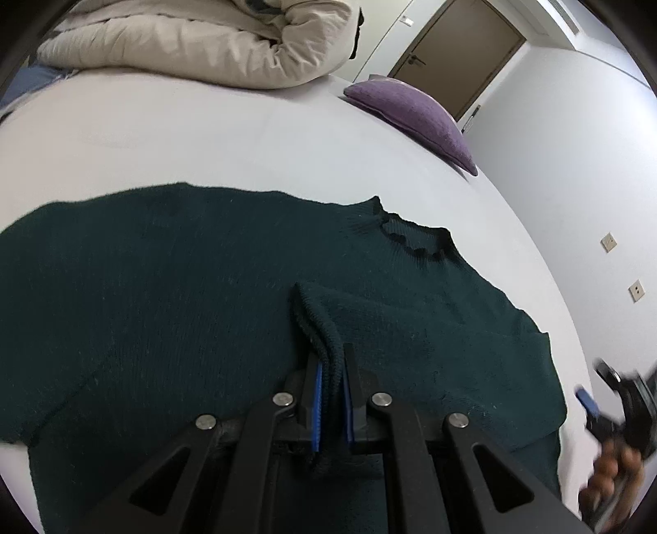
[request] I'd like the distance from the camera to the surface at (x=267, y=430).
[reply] 63 mm
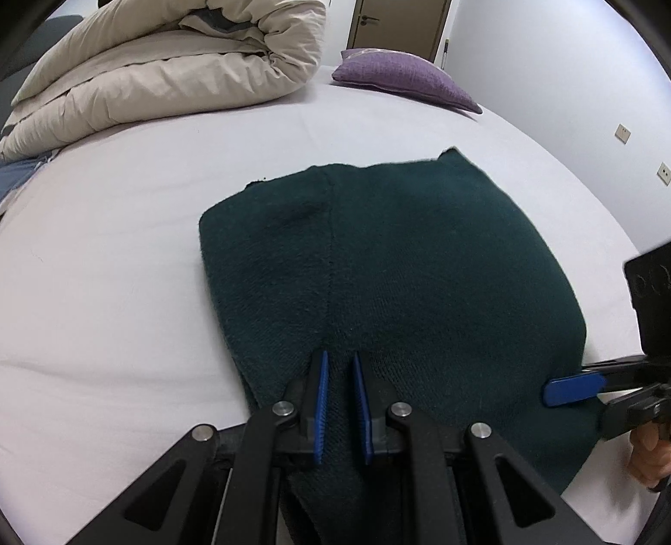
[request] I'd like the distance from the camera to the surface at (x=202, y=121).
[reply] 327 mm
